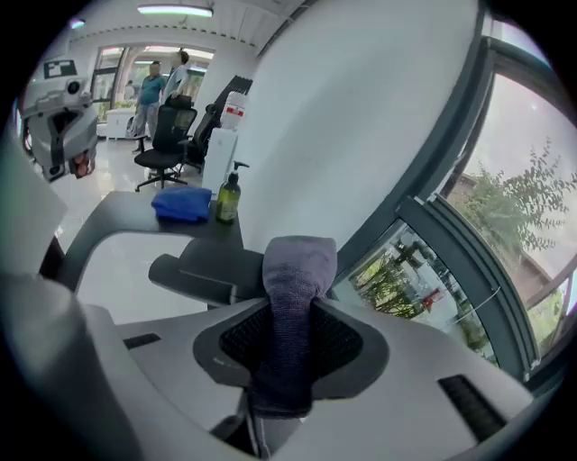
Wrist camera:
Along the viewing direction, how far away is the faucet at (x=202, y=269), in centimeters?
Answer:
10.2 cm, roughly.
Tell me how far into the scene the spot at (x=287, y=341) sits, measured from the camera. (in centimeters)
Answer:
9.2 cm, roughly.
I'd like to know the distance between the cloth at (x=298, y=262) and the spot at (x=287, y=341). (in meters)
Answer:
They're about 0.067 m apart.
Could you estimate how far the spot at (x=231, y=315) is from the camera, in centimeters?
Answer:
I'd say 7.0 cm.
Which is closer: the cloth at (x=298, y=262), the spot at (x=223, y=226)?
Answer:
It looks like the cloth at (x=298, y=262) is nearer.
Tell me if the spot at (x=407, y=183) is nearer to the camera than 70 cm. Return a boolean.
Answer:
true
